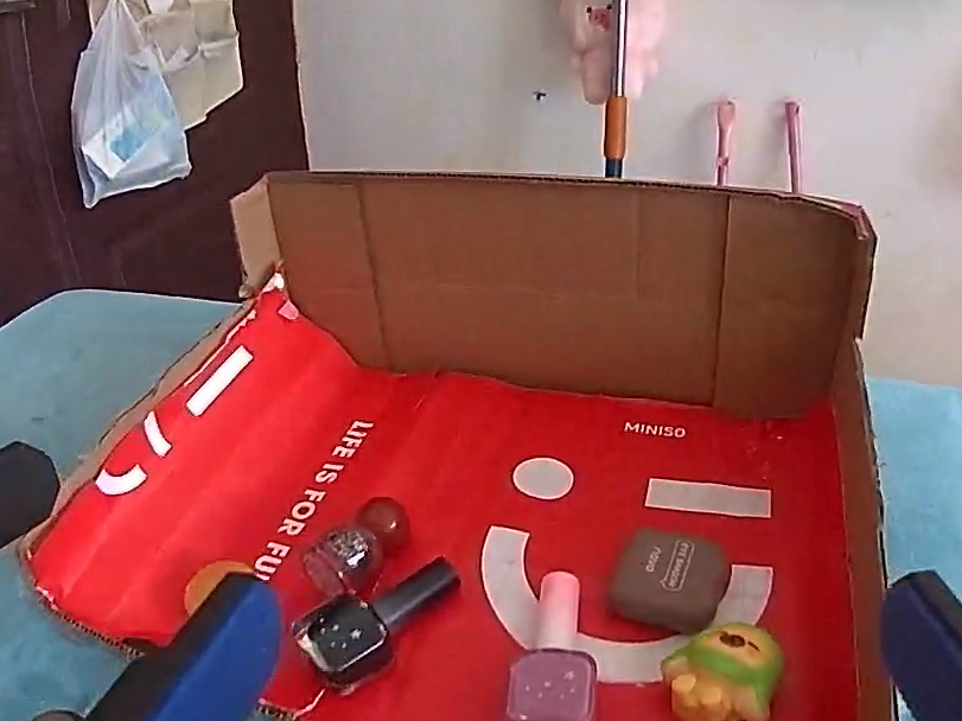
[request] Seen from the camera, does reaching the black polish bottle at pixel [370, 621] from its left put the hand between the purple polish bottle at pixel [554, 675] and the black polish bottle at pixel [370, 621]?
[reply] No
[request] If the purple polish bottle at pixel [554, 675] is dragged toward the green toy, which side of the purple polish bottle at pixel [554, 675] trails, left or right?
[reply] Left
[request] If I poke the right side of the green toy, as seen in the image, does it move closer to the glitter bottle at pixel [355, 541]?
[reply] Yes
